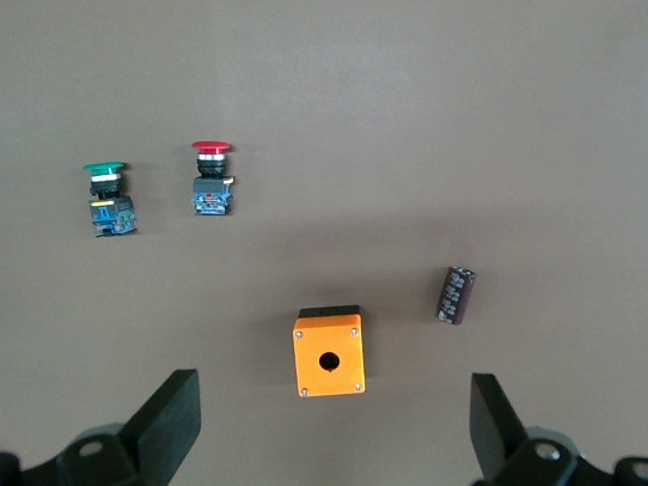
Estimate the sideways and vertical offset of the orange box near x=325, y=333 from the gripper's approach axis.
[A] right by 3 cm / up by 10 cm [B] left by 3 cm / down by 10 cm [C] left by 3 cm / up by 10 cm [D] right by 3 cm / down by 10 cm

B

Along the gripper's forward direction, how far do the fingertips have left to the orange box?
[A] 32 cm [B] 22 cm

A

